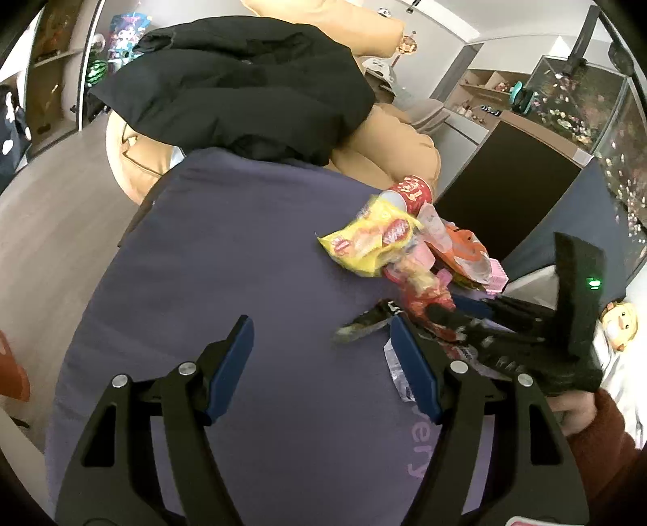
what depth is the spot at pixel (181,144) at
0.273 m
Camera distance of the spot at pixel (130,254)?
0.160 m
Roughly how far is the spot at pixel (417,194) from the spot at pixel (487,105) in the actual scene?
3.129 m
What distance separates the spot at pixel (396,335) from the camera?
0.102 m
How far does the spot at pixel (417,194) lie from the point of view of this shot?
0.341 m
Is the spot at pixel (487,105) more than 1 m from where the picture was taken? (Y/N)
Y
dist the spot at pixel (307,85) to the spot at pixel (176,70)?
0.274 m
